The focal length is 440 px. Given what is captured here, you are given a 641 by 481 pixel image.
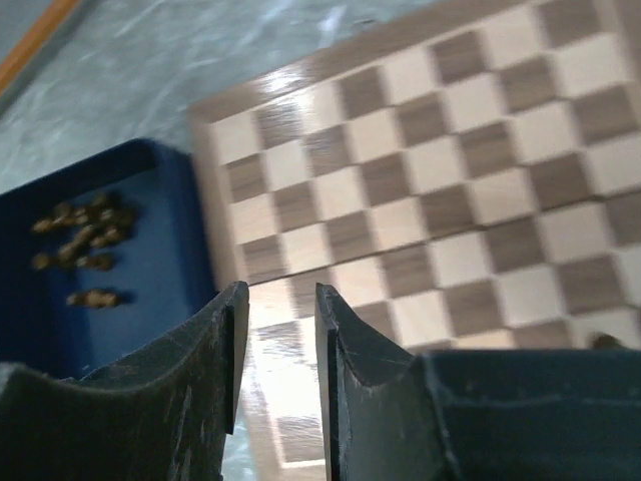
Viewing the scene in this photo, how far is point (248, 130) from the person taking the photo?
0.305 meters

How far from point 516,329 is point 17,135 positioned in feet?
1.510

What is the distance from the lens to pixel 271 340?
29.0cm

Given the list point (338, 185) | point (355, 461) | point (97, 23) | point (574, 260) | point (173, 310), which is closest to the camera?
point (355, 461)

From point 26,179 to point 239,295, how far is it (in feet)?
1.228

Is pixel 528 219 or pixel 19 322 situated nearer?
pixel 528 219

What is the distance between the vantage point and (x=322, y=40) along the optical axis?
31.9cm

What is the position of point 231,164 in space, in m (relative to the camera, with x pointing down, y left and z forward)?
(-0.054, 0.064, 0.307)

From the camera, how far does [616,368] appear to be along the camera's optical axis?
0.115 ft

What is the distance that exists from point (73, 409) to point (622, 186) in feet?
0.899

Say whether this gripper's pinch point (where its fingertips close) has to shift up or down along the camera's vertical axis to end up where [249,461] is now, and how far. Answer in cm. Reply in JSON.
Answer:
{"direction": "down", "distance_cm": 14.5}

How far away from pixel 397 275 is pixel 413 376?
0.234 metres

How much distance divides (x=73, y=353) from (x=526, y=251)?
14.35 inches

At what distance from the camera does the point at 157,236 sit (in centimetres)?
34.9

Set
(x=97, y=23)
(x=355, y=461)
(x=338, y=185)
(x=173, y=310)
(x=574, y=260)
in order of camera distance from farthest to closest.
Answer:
(x=97, y=23) → (x=173, y=310) → (x=338, y=185) → (x=574, y=260) → (x=355, y=461)

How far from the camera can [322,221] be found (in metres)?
0.285

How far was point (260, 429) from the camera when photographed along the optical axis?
0.951 ft

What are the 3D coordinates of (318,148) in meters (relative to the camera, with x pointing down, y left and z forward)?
(-0.061, 0.001, 0.289)

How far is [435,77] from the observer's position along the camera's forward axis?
27.0 centimetres

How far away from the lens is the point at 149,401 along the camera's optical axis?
0.054 meters

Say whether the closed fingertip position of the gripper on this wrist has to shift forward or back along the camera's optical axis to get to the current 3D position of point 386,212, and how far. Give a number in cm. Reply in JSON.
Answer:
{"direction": "forward", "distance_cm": 12.5}

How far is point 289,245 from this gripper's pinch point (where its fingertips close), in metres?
0.143

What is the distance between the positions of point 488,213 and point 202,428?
217mm

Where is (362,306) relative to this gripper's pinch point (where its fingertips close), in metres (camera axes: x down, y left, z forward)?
(0.023, -0.039, 0.126)

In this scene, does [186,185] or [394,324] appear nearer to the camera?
[394,324]

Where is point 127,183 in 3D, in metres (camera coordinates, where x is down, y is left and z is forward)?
(-0.048, 0.164, 0.360)

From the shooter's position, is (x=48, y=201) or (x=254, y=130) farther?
(x=48, y=201)
